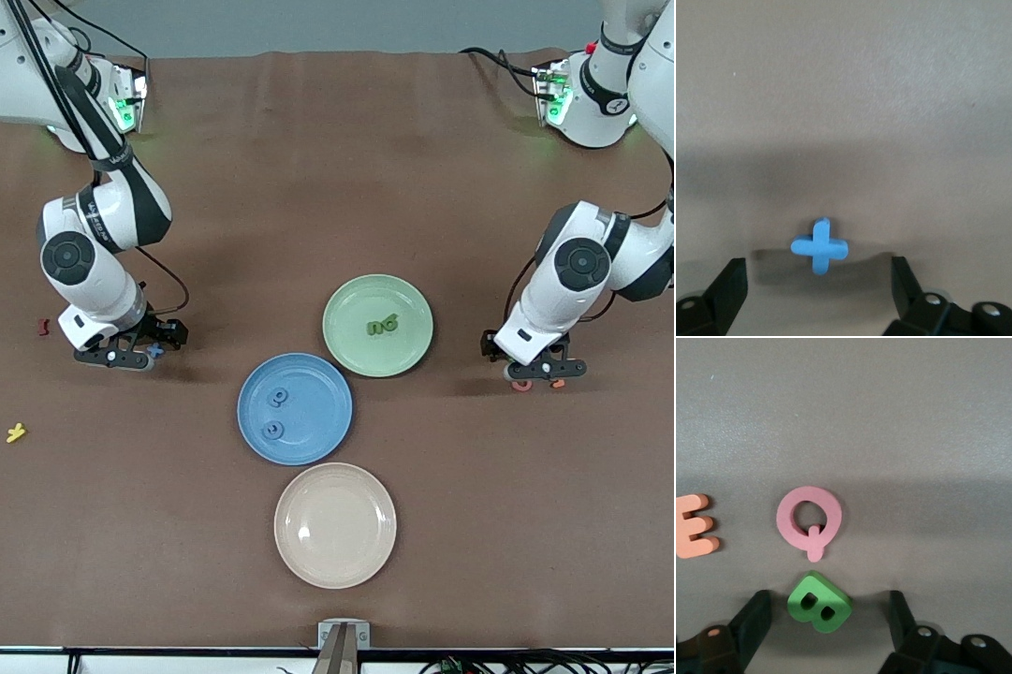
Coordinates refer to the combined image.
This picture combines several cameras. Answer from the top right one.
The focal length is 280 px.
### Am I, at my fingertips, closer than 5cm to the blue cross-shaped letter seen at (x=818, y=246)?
yes

